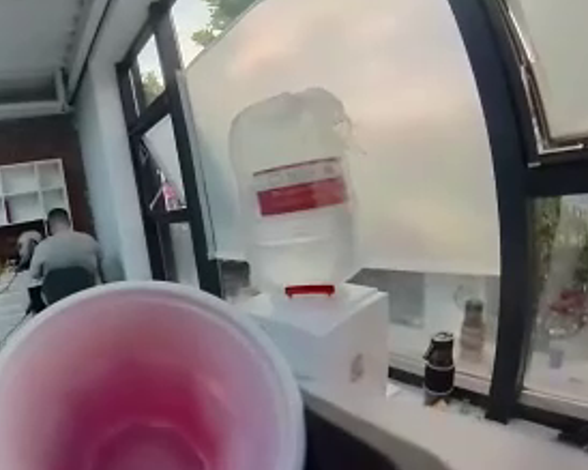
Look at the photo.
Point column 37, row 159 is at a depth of 2.69m.
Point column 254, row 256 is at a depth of 0.79m.
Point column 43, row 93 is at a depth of 2.74m.
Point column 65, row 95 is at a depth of 2.72m.
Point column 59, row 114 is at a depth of 2.86m.
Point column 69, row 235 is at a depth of 2.12m.
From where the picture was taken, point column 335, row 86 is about 1.27m away.
